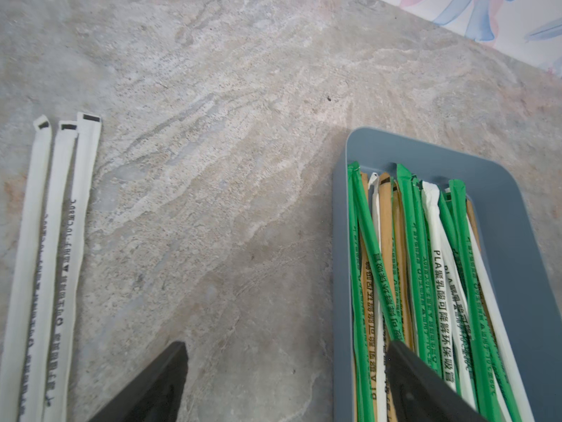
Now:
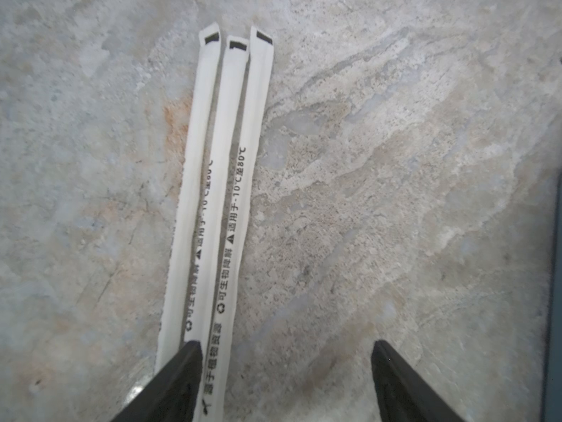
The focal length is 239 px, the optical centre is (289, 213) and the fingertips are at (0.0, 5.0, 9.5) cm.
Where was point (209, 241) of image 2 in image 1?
[47, 274]
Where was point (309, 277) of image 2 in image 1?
[142, 282]
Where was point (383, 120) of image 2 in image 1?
[197, 159]
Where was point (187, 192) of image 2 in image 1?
[24, 243]
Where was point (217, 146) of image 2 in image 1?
[51, 203]
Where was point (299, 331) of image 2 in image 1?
[136, 324]
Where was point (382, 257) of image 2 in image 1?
[203, 254]
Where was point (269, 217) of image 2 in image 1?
[105, 246]
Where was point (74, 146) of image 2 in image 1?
out of view
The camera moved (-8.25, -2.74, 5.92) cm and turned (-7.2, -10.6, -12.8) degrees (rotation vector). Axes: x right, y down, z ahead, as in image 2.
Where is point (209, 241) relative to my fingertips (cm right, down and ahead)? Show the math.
Same point in image 1: (47, 274)
Lens distortion: small
With the camera's turn undone = (47, 274) rotated by (7.2, 10.6, 12.8) degrees = (122, 195)
Disparity in x = 122 - 209 = -87 px
Pixels from centre = 122 - 289 = -167 px
Depth = (focal length * move right - pixels from centre * move ahead) / disparity = (239 * (-8.25) - (-167) * 5.92) / (-87) = (-1971.75 - (-988.64)) / (-87) = -983.11 / (-87) = 11.3 cm
Right of the camera = (x - centre x) * depth / focal length = (209 - 289) * 11.3 / 239 = -3.8 cm
Down from the camera = (y - centre y) * depth / focal length = (241 - 213) * 11.3 / 239 = 1.3 cm
From the fingertips = (right, down, depth) - fingertips = (-3.8, 1.3, 11.3) - (0.0, 5.0, 9.5) = (-3.8, -3.7, 1.8) cm
Between the fingers? no
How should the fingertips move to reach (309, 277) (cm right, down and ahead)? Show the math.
Same point in image 1: (142, 282)
Lens distortion: small
With the camera's turn undone = (142, 282) rotated by (7.2, 10.6, 12.8) degrees = (192, 220)
Disparity in x = 192 - 309 = -117 px
Pixels from centre = 192 - 289 = -97 px
Depth = (focal length * move right - pixels from centre * move ahead) / disparity = (239 * (-8.25) - (-97) * 5.92) / (-117) = (-1971.75 - (-574.24)) / (-117) = -1397.51 / (-117) = 11.9 cm
Right of the camera ≈ 1.0 cm
Down from the camera ≈ 3.0 cm
From the fingertips = (right, down, depth) - fingertips = (1.0, 3.0, 11.9) - (0.0, 5.0, 9.5) = (1.0, -2.0, 2.4) cm
Between the fingers? no
